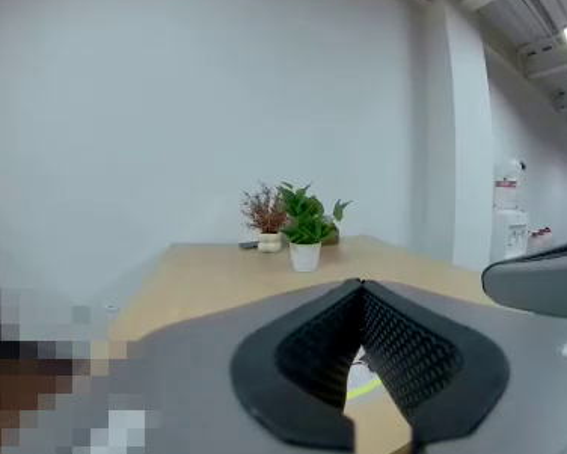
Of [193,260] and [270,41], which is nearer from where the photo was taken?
[193,260]

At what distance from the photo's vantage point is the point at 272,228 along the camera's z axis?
98.0 cm

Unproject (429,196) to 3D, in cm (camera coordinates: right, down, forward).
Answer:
(99.3, -17.5, 134.7)

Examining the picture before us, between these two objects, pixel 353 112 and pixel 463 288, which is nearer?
pixel 463 288

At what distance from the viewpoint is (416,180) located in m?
1.33

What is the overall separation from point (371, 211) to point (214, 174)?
34.97 inches

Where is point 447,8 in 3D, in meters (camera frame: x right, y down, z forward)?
(1.138, -1.639, 0.890)

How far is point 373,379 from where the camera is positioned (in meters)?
0.30

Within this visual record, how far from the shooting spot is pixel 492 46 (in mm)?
1220

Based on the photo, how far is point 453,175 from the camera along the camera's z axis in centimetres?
113.9

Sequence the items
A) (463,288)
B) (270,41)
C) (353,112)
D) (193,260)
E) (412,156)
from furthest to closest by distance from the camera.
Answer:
(412,156), (353,112), (270,41), (193,260), (463,288)

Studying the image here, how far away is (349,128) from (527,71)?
128.57 inches

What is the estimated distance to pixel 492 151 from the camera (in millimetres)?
1170

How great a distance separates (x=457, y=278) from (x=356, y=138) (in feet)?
3.05

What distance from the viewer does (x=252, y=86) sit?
1.02 m

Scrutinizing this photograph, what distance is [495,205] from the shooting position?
56.52 inches

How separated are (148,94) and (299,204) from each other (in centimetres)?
90.5

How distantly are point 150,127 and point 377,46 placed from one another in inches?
56.19

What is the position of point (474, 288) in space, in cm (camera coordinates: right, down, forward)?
(51.6, 21.1, 50.6)

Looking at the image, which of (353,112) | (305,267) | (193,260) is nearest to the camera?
(305,267)

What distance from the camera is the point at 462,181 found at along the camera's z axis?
1136mm

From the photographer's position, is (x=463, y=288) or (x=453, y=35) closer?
(x=463, y=288)

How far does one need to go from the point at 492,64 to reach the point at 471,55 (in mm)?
1006
